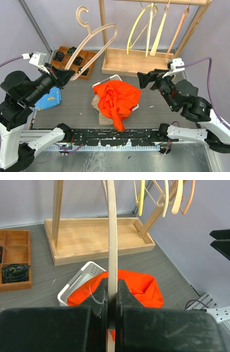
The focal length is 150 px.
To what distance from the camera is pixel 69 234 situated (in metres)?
0.770

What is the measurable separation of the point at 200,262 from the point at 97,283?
67.0 centimetres

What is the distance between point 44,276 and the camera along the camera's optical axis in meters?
0.610

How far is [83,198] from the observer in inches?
31.53

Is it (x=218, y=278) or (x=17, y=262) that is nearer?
(x=17, y=262)

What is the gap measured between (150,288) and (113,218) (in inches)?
16.55

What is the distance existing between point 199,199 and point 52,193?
2.377 ft

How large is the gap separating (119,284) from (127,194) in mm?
948

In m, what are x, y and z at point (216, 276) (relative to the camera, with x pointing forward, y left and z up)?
(0.808, -0.544, -0.056)

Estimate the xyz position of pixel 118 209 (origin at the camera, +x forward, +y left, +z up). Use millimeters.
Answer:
(1027, -25, 385)

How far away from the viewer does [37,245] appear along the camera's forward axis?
67.7cm

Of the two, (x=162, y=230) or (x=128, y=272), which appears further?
(x=162, y=230)

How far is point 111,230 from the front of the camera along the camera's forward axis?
11.9 cm

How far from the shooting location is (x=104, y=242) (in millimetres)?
820

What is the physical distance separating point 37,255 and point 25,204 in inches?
9.18

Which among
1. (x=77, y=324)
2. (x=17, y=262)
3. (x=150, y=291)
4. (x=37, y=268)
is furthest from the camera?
(x=37, y=268)

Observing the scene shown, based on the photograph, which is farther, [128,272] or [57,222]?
[57,222]

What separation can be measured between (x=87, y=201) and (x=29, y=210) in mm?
298

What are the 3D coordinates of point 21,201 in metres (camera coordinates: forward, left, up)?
(0.639, 0.406, 0.277)

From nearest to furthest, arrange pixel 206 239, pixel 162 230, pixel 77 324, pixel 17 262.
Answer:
pixel 77 324 < pixel 17 262 < pixel 206 239 < pixel 162 230

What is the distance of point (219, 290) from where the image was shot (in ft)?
2.689

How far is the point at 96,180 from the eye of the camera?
75.0cm

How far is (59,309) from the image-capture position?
1.34 inches
